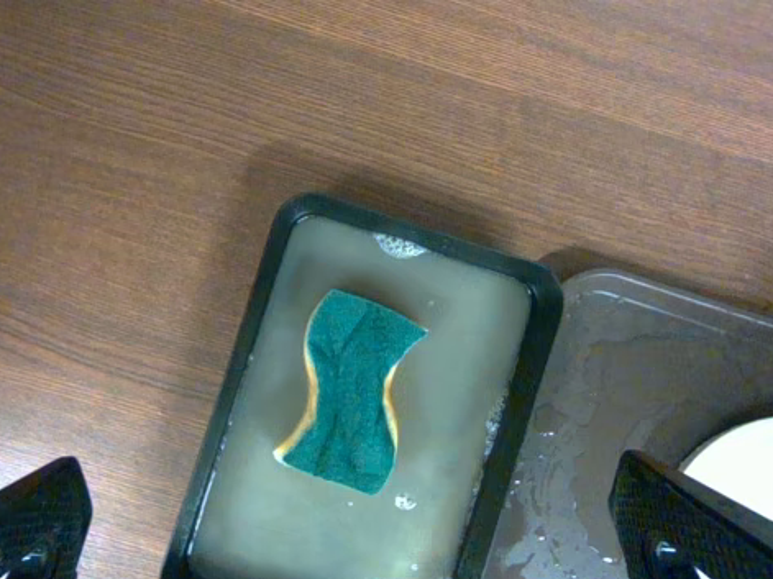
Input: Gripper tips nearest to the small black tray at (311, 205) or the green sponge at (340, 445)?
Output: The green sponge.
